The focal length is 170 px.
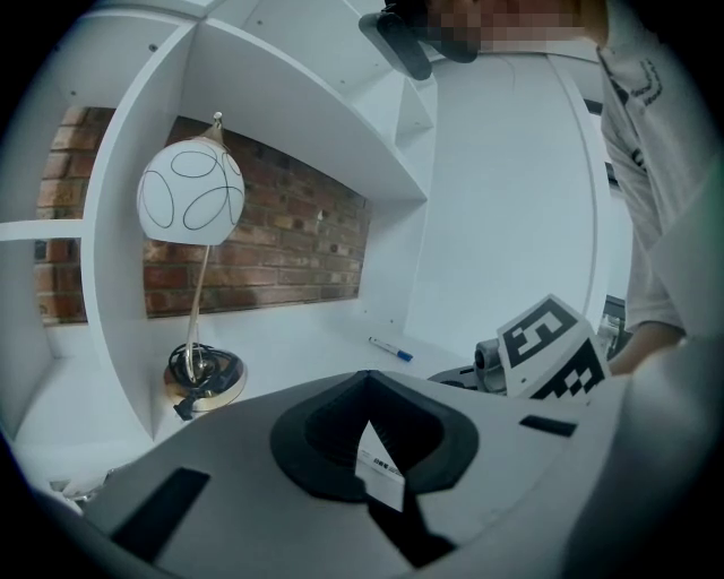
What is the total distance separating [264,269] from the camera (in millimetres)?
459

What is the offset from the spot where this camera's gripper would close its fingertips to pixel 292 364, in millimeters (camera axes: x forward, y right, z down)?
(226, -164, 120)

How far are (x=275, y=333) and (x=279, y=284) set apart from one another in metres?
0.15

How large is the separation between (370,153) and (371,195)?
268mm

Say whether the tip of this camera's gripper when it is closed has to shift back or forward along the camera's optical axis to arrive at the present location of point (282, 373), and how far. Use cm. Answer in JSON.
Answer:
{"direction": "forward", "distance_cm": 18.9}

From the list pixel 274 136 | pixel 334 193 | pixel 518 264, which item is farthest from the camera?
pixel 334 193

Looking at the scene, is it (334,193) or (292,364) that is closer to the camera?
(292,364)

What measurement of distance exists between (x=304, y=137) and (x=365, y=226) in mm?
506

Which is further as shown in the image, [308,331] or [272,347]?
[308,331]

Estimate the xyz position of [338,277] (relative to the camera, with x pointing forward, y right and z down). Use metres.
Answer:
(0.713, -0.107, -0.032)

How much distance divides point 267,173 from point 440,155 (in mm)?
594

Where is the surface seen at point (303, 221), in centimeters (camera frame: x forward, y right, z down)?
(52.6, -19.9, -21.2)

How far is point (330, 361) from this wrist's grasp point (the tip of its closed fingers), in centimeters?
31.1

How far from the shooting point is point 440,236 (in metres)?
0.55

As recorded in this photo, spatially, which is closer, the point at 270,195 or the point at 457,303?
the point at 270,195

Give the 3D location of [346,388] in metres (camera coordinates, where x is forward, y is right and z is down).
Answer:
(0.077, -0.009, 0.052)

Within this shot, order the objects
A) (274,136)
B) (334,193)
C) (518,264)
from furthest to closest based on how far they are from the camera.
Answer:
(334,193) > (518,264) > (274,136)

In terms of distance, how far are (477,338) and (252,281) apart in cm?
71.9

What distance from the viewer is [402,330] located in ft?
2.06

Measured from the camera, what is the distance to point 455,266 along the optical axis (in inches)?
20.63

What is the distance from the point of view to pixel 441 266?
54.9 centimetres

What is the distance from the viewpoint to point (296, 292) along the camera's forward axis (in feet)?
1.86

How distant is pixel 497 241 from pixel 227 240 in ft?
2.53

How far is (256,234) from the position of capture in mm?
417

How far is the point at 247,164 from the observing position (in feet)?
1.11

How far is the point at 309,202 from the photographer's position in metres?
0.52

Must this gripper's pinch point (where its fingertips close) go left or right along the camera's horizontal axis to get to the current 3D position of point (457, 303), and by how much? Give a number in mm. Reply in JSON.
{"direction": "right", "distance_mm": 303}
